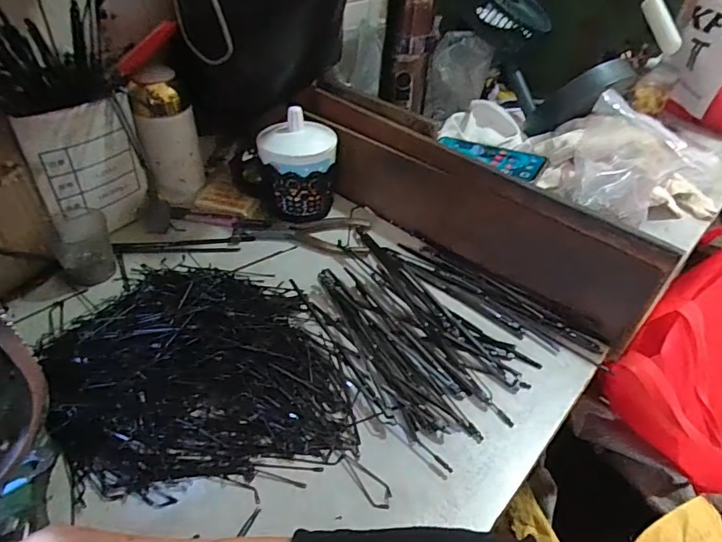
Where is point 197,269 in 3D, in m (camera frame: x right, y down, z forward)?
(-0.184, -0.002, 0.535)

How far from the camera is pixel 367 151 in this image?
60.6cm

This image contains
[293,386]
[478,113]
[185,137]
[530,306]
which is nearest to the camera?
[293,386]

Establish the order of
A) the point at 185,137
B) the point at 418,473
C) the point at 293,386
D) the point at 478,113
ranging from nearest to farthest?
the point at 418,473 < the point at 293,386 < the point at 185,137 < the point at 478,113

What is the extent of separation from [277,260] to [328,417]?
0.727ft

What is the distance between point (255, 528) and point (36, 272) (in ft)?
1.295

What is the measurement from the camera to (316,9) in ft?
1.734

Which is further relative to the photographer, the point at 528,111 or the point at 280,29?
the point at 528,111

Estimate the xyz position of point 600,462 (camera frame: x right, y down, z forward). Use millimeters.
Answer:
(347, 277, 689)

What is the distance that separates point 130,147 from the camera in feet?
1.832

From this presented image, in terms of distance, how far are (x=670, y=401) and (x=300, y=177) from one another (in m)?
0.472

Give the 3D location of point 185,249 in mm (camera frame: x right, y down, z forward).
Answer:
(-212, -26, 573)

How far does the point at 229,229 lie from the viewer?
0.601 m

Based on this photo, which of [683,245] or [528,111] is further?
[528,111]

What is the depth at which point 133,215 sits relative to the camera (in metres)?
0.593

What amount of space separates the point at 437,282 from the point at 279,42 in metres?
0.331

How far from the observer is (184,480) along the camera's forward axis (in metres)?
0.358

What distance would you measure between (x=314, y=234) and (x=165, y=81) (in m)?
0.252

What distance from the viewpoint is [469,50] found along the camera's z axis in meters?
0.761

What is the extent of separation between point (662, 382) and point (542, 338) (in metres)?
0.143

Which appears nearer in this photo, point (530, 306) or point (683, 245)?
point (530, 306)

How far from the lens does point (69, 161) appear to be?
51.6cm

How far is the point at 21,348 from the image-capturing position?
244 mm
